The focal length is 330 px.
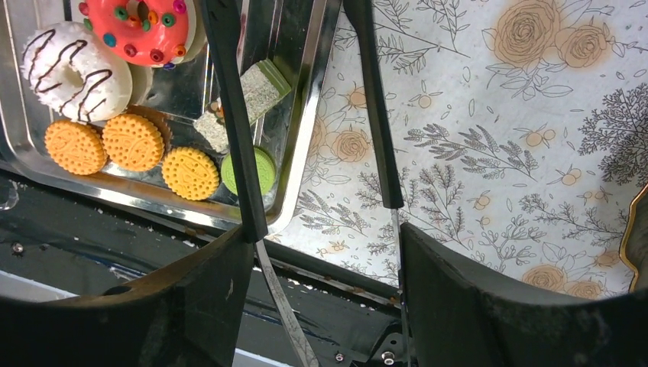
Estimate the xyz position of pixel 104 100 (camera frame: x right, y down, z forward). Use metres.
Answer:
(-0.158, -0.062, 0.232)

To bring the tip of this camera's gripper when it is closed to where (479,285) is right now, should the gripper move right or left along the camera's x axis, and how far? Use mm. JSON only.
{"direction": "right", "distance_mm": 36}

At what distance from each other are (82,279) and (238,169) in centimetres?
32.9

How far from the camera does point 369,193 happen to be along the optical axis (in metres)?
0.280

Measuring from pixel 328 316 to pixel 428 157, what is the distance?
7.61 inches

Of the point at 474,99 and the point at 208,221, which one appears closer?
the point at 474,99

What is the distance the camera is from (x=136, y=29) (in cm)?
21.3

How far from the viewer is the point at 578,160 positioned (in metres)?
0.253

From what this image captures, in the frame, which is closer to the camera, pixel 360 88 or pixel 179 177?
pixel 360 88

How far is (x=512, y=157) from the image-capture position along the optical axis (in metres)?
0.257

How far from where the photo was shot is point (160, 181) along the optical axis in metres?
0.292

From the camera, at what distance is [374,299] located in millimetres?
338

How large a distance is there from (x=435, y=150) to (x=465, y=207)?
0.195ft

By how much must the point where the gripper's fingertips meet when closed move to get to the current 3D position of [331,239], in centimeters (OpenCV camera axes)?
(0.5, 3.0, 15.4)

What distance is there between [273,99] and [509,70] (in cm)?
16.6

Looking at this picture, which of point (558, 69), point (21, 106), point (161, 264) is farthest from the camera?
point (161, 264)

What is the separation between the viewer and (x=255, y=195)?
0.135m

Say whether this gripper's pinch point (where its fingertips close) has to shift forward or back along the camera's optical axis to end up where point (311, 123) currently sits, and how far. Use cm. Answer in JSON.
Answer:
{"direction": "forward", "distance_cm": 10.2}

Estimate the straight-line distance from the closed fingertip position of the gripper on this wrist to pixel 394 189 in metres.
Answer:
0.036

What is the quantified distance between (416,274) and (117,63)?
0.792 ft

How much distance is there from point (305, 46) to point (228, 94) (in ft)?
0.401

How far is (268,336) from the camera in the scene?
1.176ft

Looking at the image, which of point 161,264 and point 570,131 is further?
point 161,264

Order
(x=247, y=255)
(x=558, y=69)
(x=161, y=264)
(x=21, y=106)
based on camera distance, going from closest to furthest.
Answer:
(x=247, y=255)
(x=558, y=69)
(x=21, y=106)
(x=161, y=264)

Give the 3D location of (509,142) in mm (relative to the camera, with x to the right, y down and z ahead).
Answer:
(140, -34, 252)

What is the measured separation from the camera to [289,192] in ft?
0.904

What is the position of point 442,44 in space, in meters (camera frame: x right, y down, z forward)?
(0.079, -0.099, 0.227)
